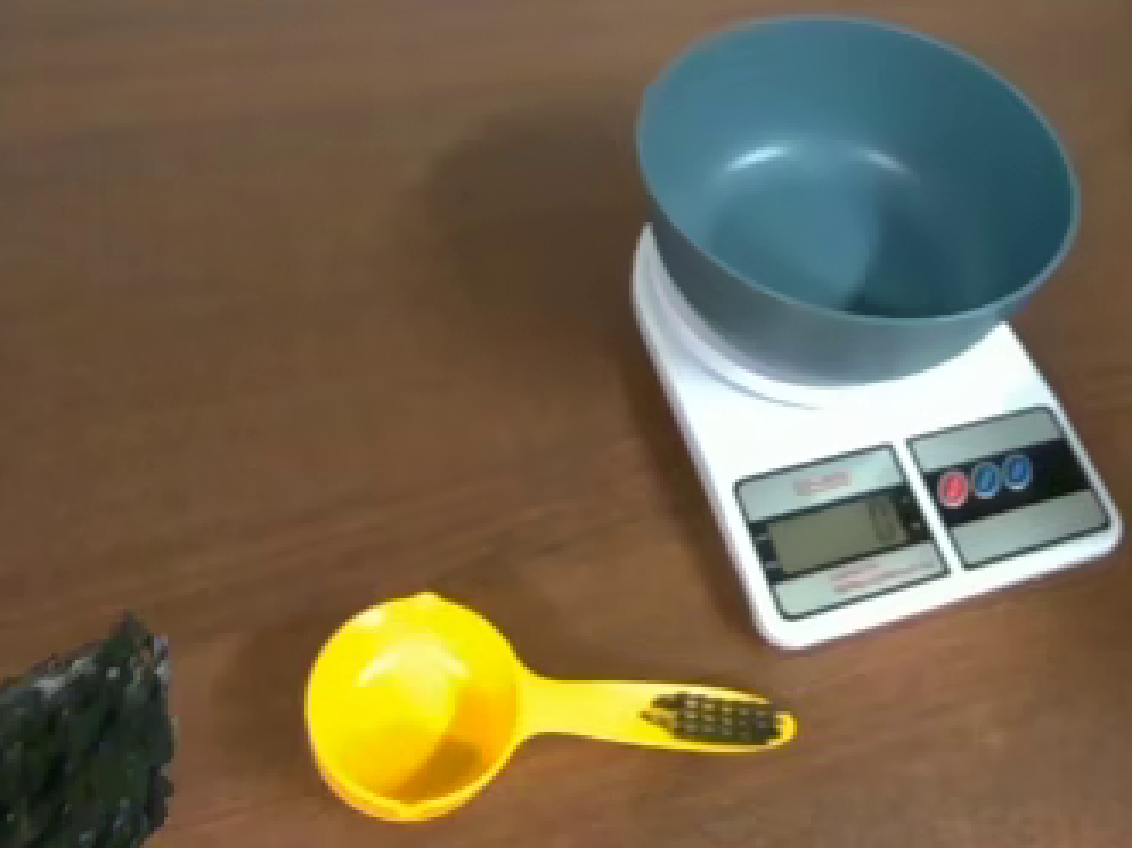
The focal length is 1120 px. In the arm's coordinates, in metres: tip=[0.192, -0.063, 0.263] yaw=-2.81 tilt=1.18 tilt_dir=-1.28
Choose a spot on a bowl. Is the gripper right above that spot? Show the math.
Bowl: at (856, 200)
Going straight down, the gripper lands: below the picture
Offset right in the picture ≈ 0.094 m
Offset up in the picture ≈ 0.327 m
Picture right, in the arm's axes = (cos(yaw), sin(yaw)) = (cos(-2.81), sin(-2.81)) = (-0.946, -0.326)
Picture up, in the arm's axes = (-sin(yaw), cos(yaw)) = (0.326, -0.946)
Move = offset right × picture right + offset up × picture up = 0.094 × (-0.946, -0.326) + 0.327 × (0.326, -0.946) = (0.018, -0.340) m
New position = tip + move = (0.192, -0.063) + (0.018, -0.340) = (0.210, -0.403) m
Length of the move = √(0.018² + (-0.340)²) = 0.340 m
Lined up (within 0.02 m)? 0.340 ≥ 0.02, so no
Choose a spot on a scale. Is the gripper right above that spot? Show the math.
Scale: at (925, 497)
Going straight down, the gripper lands: below the picture
Offset right in the picture ≈ 0.115 m
Offset up in the picture ≈ 0.193 m
Picture right, in the arm's axes = (cos(yaw), sin(yaw)) = (cos(-2.81), sin(-2.81)) = (-0.946, -0.326)
Picture up, in the arm's axes = (-sin(yaw), cos(yaw)) = (0.326, -0.946)
Move = offset right × picture right + offset up × picture up = 0.115 × (-0.946, -0.326) + 0.193 × (0.326, -0.946) = (-0.046, -0.220) m
New position = tip + move = (0.192, -0.063) + (-0.046, -0.220) = (0.146, -0.283) m
Length of the move = √((-0.046)² + (-0.220)²) = 0.225 m
Lined up (within 0.02 m)? 0.225 ≥ 0.02, so no
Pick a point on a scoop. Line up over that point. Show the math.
Scoop: at (429, 706)
Going straight down, the gripper lands: below the picture
Offset right in the picture ≈ -0.057 m
Offset up in the picture ≈ 0.105 m
Picture right, in the arm's axes = (cos(yaw), sin(yaw)) = (cos(-2.81), sin(-2.81)) = (-0.946, -0.326)
Picture up, in the arm's axes = (-sin(yaw), cos(yaw)) = (0.326, -0.946)
Move = offset right × picture right + offset up × picture up = -0.057 × (-0.946, -0.326) + 0.105 × (0.326, -0.946) = (0.088, -0.081) m
New position = tip + move = (0.192, -0.063) + (0.088, -0.081) = (0.280, -0.144) m
Length of the move = √(0.088² + (-0.081)²) = 0.120 m
Lined up before the move (within 0.02 m)? 0.120 ≥ 0.02, so no
